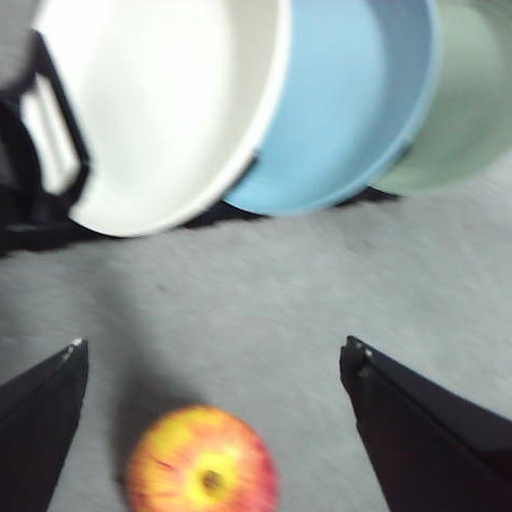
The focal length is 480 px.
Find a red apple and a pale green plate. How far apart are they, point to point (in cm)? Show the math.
Red apple: at (203, 464), depth ~ 22.9 cm
Pale green plate: at (475, 96), depth ~ 43.3 cm
Difference across the image ~ 33.7 cm
Depth difference = 43.3 - 22.9 = 20.4 cm
Total distance = sqrt(difference across the image**2 + depth difference**2) = sqrt(33.7**2 + 20.4**2) = 39.4 cm
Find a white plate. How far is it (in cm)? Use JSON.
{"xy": [177, 107], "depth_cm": 30.7}
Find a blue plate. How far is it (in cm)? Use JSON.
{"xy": [347, 118], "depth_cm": 34.7}
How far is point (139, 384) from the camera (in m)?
0.303
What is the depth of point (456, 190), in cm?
57.3
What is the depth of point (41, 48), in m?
0.309
